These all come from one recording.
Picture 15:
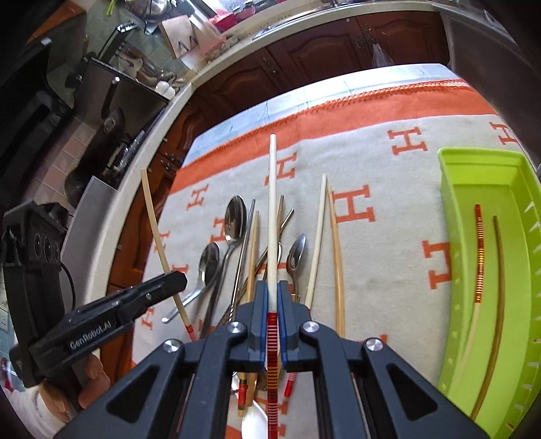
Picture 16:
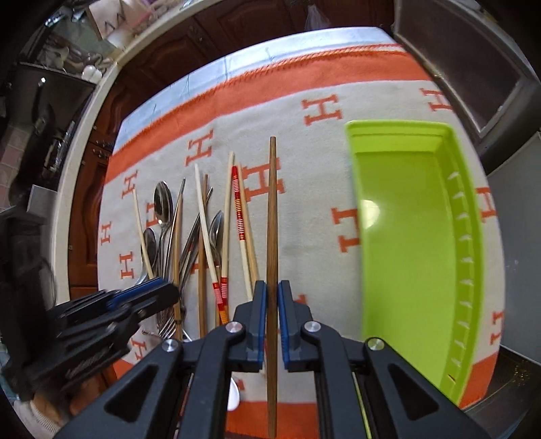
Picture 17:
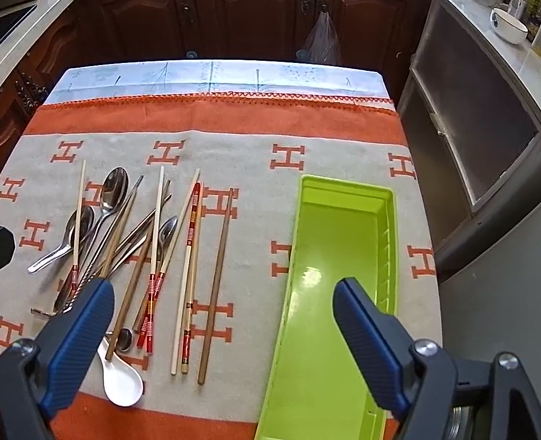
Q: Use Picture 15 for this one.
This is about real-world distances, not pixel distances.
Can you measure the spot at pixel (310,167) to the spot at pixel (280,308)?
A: About 19.8 cm.
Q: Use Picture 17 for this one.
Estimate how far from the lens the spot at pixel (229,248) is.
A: Estimated at 37.7 cm.
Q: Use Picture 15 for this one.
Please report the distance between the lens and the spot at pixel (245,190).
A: 29.6 cm or so.
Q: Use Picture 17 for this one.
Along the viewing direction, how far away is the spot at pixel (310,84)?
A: 53.4 cm or so.
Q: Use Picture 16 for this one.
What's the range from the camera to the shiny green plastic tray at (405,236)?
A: The camera is 16.7 cm from the shiny green plastic tray at (405,236).
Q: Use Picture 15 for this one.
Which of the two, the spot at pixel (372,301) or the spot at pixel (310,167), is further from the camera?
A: The spot at pixel (310,167), I'd say.
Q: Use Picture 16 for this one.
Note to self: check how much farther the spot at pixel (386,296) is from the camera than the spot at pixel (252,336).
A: Around 9.0 cm, I think.
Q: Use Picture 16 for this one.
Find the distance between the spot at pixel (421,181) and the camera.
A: Close to 16.7 cm.
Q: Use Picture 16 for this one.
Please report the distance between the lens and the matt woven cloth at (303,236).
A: 20.2 cm, roughly.
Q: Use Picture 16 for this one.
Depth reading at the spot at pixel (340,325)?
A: It's 17.7 cm away.
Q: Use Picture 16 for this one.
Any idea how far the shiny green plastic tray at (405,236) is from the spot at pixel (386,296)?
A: Best guess: 5.9 cm.
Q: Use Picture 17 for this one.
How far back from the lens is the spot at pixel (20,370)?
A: Close to 5.9 cm.
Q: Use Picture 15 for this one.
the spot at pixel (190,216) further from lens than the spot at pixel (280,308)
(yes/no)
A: Yes.
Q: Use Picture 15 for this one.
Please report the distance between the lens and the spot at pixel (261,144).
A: Somewhere near 32.6 cm.
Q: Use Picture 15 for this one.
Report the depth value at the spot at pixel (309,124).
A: That's 28.6 cm.
